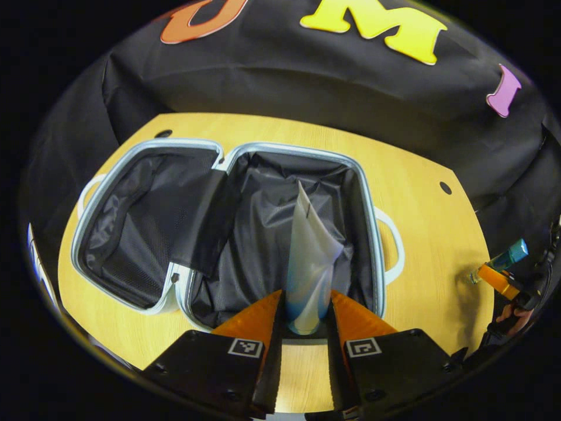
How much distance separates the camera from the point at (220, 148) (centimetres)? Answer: 29.2 centimetres
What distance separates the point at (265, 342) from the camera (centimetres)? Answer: 6.8 centimetres
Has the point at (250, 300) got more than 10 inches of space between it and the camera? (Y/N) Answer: N
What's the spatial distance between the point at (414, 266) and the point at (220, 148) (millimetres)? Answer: 421 millimetres
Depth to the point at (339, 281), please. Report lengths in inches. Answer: 8.8 inches
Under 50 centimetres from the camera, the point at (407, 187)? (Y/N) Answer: Y
